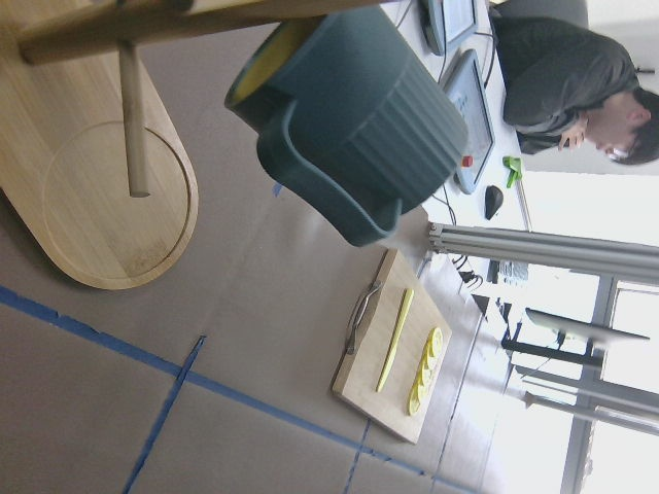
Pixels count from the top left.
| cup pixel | x=361, y=124 |
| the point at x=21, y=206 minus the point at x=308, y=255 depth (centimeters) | -26.8 |
